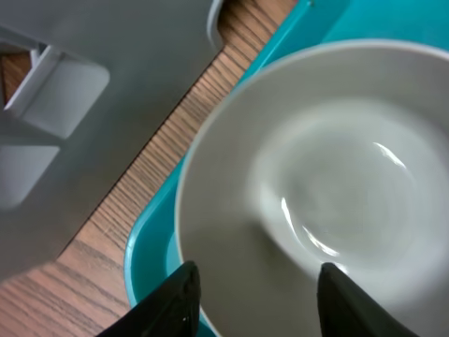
Operator: Which way, up or down in the wrist camera picture, should the jaws move so they point straight at the white bowl @ (373, 159)?
Robot: Up.
Operator: In order to align with the white bowl @ (373, 159), should the arm translate left or right?
Robot: Right.
Operator: How far ahead, along the approach direction, is the white bowl @ (373, 159) from the gripper fingers? A rough figure will do. Write numbers in words.
Robot: Five centimetres.
